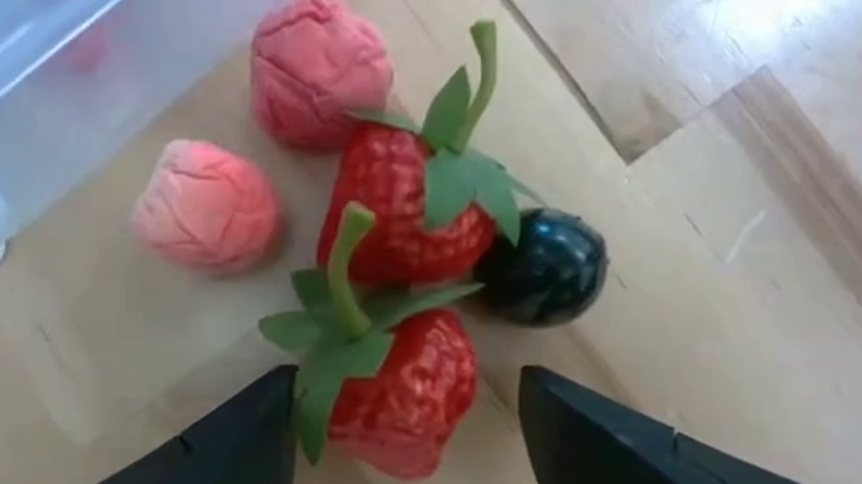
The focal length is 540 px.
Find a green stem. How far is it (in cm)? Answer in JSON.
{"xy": [358, 217], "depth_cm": 8.6}
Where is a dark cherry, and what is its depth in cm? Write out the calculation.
Pixel: (542, 275)
Edges: (501, 314), (589, 226)
Size in the image = sqrt((589 - 501)^2 + (314 - 226)^2) = 124 px
Real size: about 2.3 cm
Distance from the camera = focal length * real size / size in the image = 540 * 2.3 / 124 = 10.0 cm
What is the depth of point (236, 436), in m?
0.073
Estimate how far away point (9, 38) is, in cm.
11.4
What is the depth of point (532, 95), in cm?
12.2
